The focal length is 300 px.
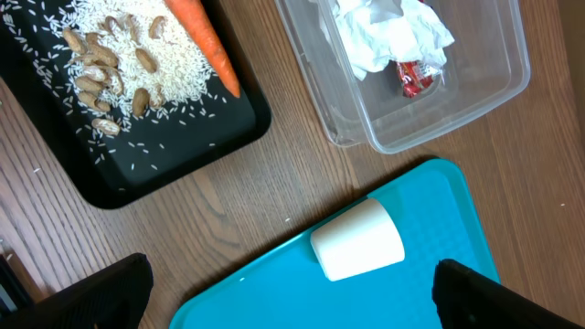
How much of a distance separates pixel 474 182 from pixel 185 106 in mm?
397

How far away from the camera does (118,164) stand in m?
0.298

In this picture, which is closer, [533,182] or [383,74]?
[383,74]

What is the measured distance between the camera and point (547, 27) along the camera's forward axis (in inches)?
16.63

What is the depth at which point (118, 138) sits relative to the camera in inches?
11.62

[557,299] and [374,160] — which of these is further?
[557,299]

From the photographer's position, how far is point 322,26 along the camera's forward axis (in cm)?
32.8

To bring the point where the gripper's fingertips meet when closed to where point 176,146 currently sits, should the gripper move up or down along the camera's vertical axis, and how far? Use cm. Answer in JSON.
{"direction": "up", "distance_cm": 5.3}

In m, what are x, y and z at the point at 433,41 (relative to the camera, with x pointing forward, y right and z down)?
(0.319, 0.152, -0.134)

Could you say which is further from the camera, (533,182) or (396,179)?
(533,182)

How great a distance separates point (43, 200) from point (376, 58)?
1.222 feet

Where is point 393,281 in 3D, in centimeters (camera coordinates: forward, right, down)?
(40.1, 13.6, 15.7)

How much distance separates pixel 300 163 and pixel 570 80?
1.453 ft

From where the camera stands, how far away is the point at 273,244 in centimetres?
35.4

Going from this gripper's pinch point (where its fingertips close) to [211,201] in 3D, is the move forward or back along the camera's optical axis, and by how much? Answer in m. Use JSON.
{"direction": "forward", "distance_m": 0.234}

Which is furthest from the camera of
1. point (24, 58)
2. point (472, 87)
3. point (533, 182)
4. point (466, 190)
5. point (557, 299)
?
point (557, 299)

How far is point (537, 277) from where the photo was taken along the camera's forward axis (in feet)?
1.557

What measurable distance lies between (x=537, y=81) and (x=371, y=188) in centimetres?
30.4

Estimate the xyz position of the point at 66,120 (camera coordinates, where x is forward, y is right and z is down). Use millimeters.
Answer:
(281, -217, -43)

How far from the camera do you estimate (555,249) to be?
47.9 centimetres

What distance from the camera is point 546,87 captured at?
43.5 centimetres

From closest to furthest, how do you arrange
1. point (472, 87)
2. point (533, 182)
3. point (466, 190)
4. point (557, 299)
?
point (472, 87)
point (466, 190)
point (533, 182)
point (557, 299)

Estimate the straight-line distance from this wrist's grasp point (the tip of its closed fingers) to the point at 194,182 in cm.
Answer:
25.2

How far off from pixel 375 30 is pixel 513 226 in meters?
0.370

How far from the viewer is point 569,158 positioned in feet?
1.522

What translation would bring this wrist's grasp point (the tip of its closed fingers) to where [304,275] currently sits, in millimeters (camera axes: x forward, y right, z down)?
(271, 15, 102)

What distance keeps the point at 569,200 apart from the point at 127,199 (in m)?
0.640
